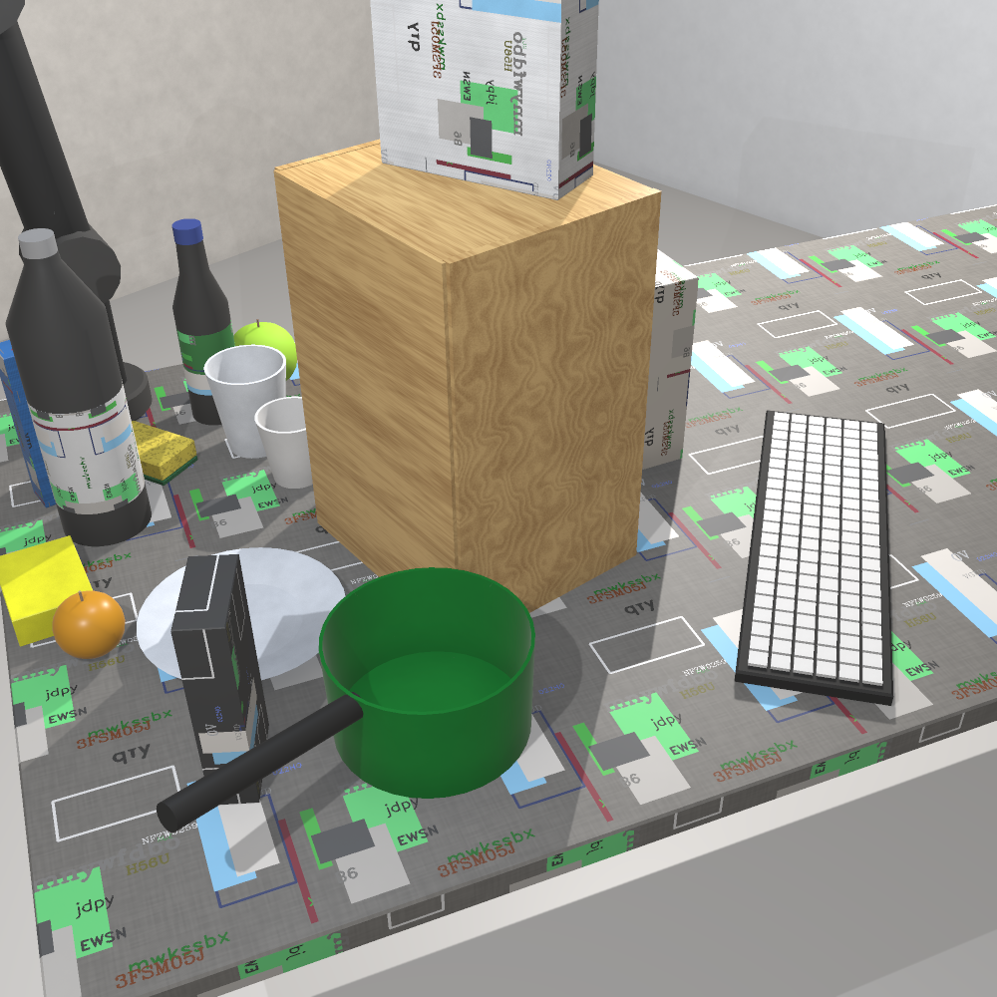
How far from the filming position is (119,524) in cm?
119.5

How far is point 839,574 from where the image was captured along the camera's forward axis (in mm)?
1130

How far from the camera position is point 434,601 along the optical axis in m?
1.03

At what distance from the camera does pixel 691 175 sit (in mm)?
4282

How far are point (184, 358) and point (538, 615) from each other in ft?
1.71

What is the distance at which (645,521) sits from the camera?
1223 millimetres

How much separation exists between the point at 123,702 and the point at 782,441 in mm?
727

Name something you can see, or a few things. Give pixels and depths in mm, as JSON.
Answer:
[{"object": "bottle", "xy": [76, 398], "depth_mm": 1104}]

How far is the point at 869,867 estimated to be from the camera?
197.7 cm

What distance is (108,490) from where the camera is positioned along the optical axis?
46.02 inches

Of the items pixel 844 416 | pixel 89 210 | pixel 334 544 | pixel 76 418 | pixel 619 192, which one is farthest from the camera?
pixel 89 210

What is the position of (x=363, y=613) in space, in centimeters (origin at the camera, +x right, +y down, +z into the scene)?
(-11.3, 9.6, 101.1)

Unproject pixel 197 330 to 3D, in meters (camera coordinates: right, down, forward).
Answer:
(-0.326, -0.182, 1.311)

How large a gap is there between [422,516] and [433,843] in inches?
10.89

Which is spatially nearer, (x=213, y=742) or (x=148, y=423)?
(x=213, y=742)

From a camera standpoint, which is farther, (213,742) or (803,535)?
(803,535)

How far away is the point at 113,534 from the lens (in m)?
1.20

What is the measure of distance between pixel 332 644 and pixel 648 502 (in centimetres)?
41.2
